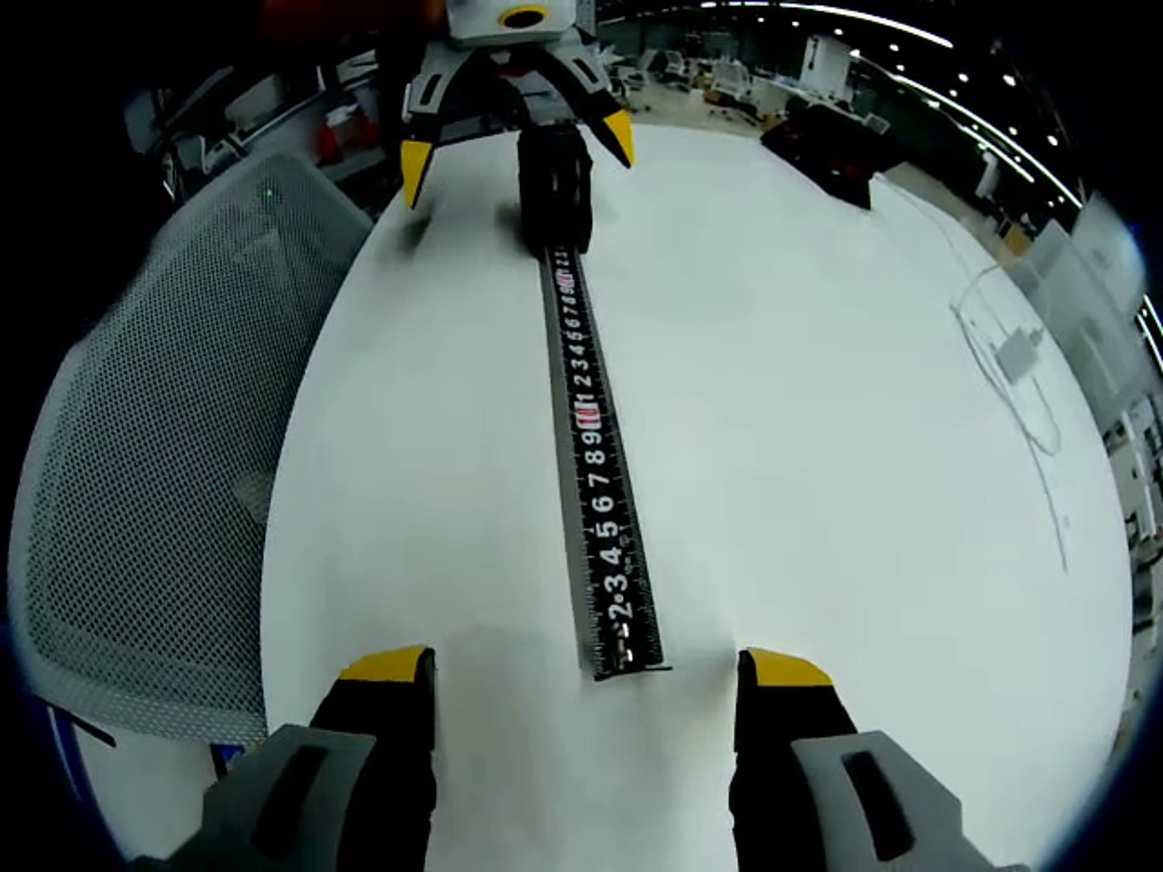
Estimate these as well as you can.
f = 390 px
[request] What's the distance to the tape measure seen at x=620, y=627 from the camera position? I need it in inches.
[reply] 4.9in
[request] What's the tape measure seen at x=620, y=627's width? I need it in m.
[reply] 0.026m
